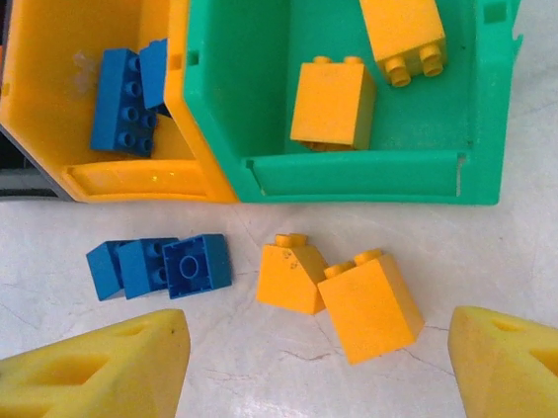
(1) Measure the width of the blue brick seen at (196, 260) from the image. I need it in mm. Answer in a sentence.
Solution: From the image, the width of the blue brick seen at (196, 260) is estimated at 36 millimetres.
